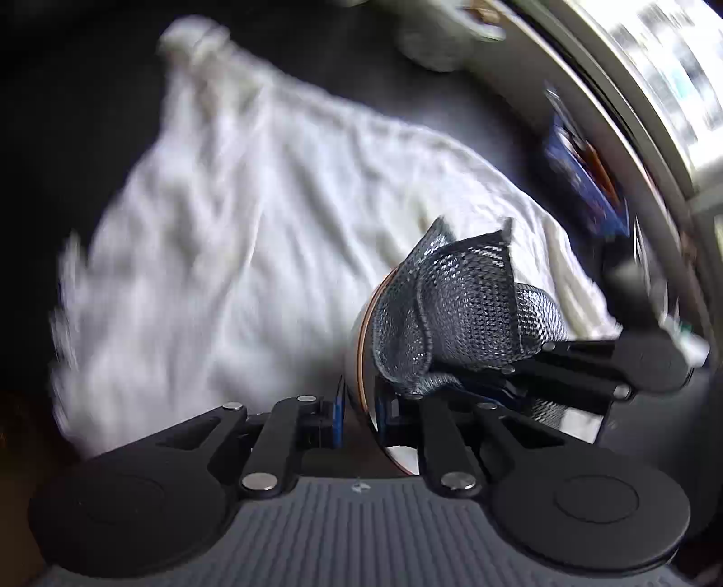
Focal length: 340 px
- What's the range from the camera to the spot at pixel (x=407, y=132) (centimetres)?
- 26.3 centimetres from the camera.
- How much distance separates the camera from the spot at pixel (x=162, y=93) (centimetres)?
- Looks like 18.2 centimetres.
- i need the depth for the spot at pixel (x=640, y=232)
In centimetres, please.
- 34.3 centimetres.
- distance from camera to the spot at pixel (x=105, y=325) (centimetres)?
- It's 14.0 centimetres away.
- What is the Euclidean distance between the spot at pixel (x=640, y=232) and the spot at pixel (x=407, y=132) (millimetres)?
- Straight line: 365 millimetres.
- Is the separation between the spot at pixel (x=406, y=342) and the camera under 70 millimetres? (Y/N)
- N
